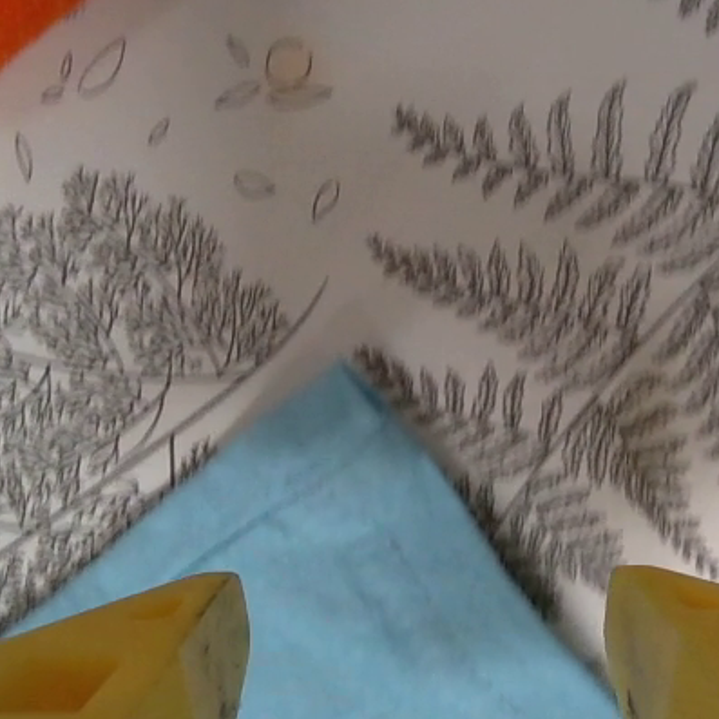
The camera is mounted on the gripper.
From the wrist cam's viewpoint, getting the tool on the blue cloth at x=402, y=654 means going down.
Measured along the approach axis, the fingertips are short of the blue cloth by 1.7 centimetres.
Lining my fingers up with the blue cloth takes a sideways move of 0.4 centimetres left.
